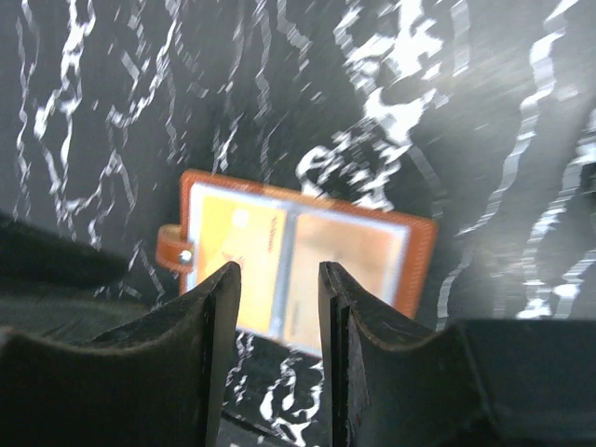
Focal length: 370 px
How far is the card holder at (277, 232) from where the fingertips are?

72 millimetres

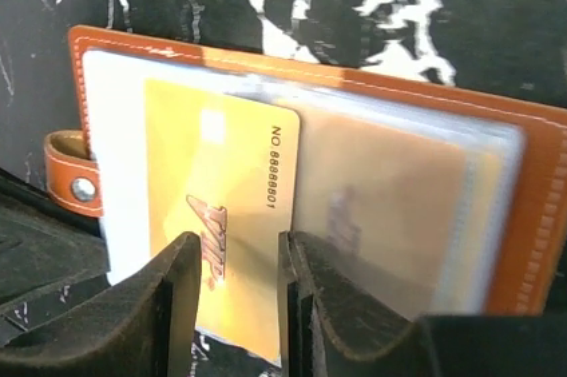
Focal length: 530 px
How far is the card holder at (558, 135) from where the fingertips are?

84 millimetres

